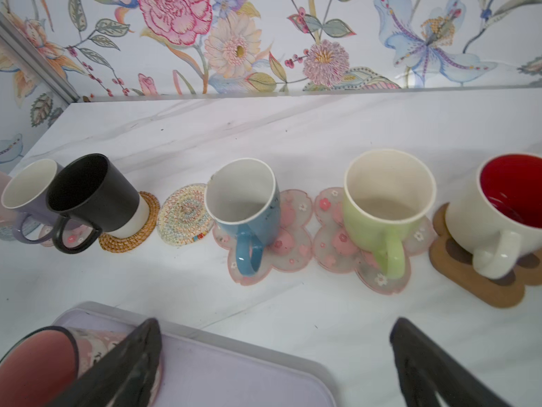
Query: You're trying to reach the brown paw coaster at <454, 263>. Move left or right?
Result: right
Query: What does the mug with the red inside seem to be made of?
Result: Glazed ceramic
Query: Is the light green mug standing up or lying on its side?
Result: Standing upright
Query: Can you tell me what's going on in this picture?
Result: Several colorful mugs and coasters are lined up on a white marbled surface in front of a floral-patterned backdrop, with a pale tray and dark gripper fingers in the foreground.
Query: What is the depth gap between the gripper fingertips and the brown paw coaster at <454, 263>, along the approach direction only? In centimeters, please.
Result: 14.6 centimeters
